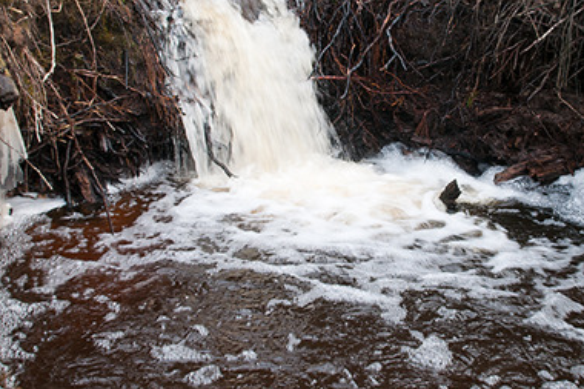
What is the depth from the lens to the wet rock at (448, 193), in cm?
523.4
